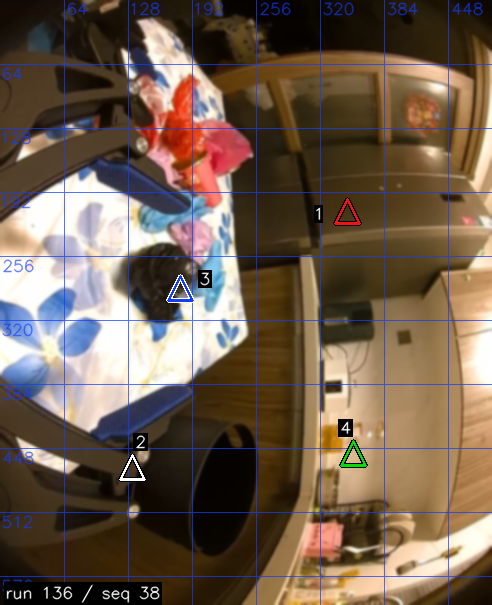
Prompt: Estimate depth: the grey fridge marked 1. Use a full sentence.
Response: Relative to the camera, the grey fridge marked 1 sits at a depth of 852 mm.

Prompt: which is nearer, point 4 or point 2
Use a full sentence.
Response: From the camera's viewpoint, the closer of point 4 and point 2 is point 2.

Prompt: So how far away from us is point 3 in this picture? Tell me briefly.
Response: The picture puts point 3 at a depth of 207 mm.

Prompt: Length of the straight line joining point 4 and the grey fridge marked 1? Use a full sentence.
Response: Going straight from point 4 to the grey fridge marked 1 covers 1268 mm.

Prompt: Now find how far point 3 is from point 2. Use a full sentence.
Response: In the real scene, point 2 and point 3 are separated by 166 mm, point to point.

